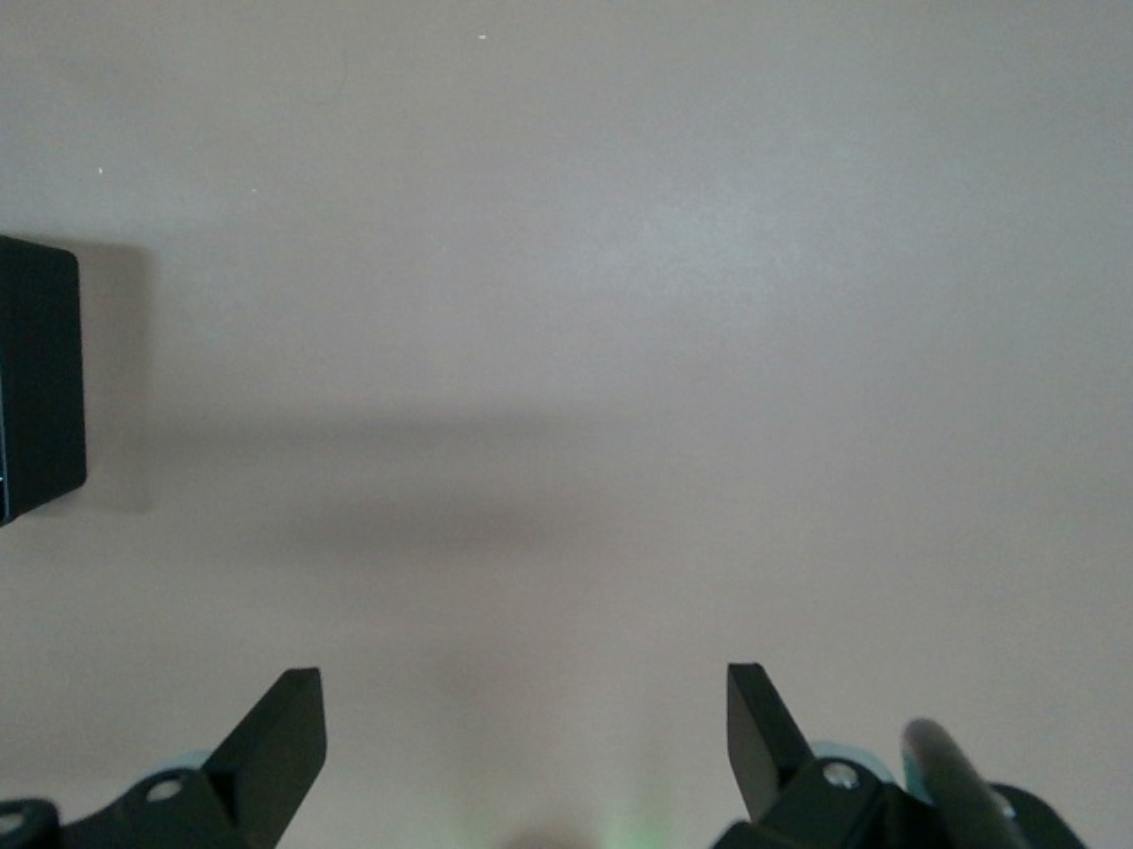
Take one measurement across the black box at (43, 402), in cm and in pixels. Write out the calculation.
True size ≈ 21.6 cm
Endpoints: (43, 246), (43, 503)
Size in pixels = 503 - 246 = 257 px
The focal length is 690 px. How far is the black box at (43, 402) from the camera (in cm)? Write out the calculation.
Distance = focal length · true size / size in pixels = 690 · 21.6 / 257 = 58.0 cm
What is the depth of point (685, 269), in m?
0.606
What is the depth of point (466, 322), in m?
0.619
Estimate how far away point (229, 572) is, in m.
0.664
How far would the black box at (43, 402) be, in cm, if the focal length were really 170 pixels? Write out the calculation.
Distance = focal length · true size / size in pixels = 170 · 21.6 / 257 = 14.3 cm
